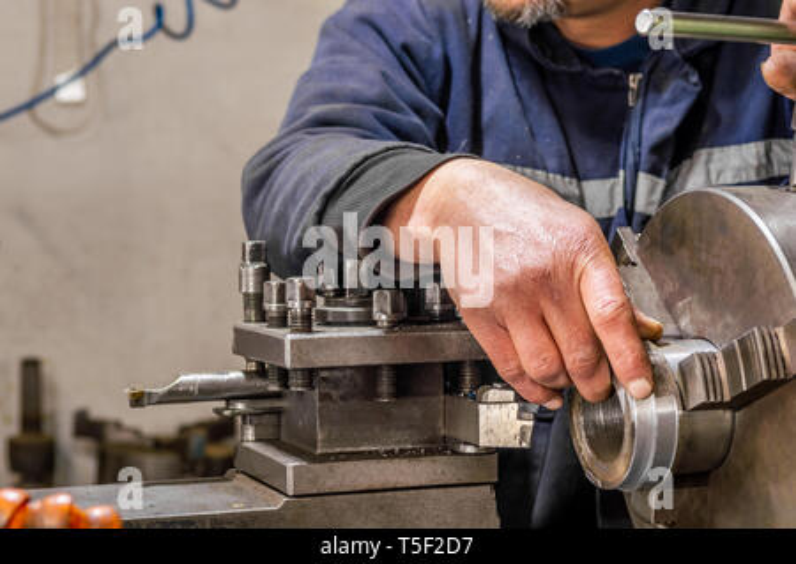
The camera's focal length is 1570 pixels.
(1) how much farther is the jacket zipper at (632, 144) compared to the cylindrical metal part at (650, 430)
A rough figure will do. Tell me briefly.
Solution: Close to 39 centimetres.
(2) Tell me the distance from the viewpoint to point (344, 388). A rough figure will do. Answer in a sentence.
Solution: It's 114 centimetres away.
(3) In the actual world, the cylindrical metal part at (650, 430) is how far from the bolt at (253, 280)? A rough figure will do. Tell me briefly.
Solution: ~33 centimetres
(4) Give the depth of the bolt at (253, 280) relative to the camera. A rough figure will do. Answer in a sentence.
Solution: That's 122 centimetres.
